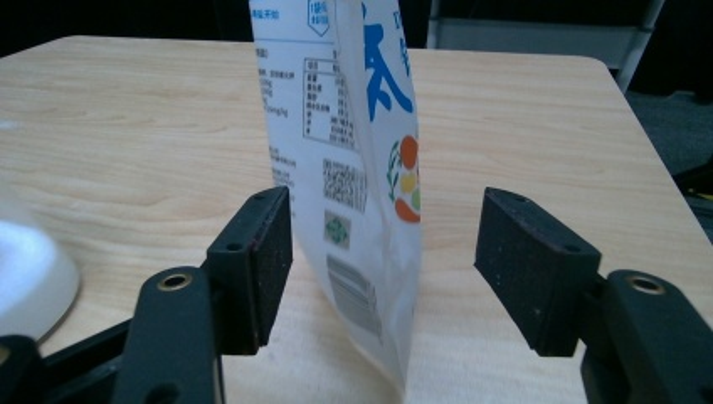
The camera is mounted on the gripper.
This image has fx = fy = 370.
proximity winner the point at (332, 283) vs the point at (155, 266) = the point at (332, 283)
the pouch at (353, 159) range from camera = 0.098 metres
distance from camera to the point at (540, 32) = 1.357 metres
